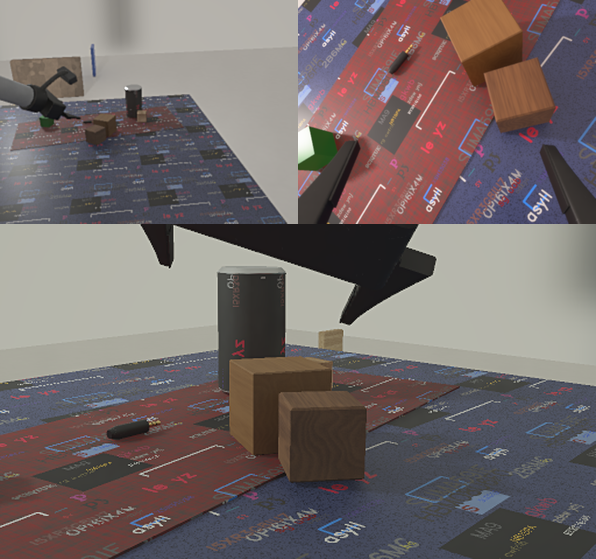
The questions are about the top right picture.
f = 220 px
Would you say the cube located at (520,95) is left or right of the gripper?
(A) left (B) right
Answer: (B) right
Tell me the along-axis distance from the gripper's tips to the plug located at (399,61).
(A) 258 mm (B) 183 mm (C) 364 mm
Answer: (B) 183 mm
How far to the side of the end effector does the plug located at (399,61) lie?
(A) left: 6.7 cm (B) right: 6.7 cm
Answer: (A) left: 6.7 cm
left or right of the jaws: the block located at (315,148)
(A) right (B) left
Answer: (B) left
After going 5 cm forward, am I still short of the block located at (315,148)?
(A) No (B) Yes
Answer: (B) Yes
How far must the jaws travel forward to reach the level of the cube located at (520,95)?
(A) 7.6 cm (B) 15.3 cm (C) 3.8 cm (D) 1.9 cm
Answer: (A) 7.6 cm
